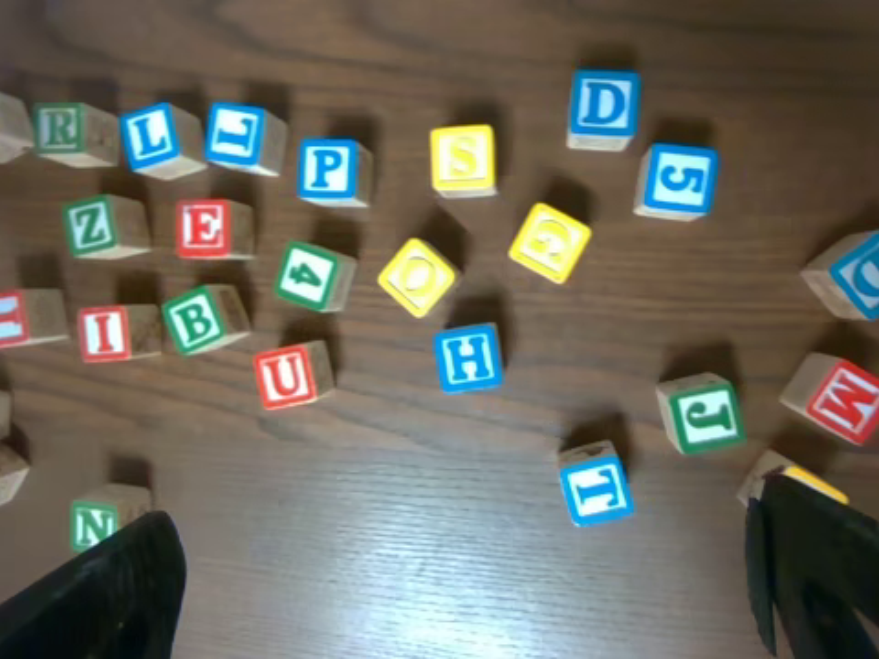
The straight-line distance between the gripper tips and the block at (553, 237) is 8 inches.
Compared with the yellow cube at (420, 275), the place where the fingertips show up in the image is lower.
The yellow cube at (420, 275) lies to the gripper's left.
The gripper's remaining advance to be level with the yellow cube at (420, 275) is 8 inches.
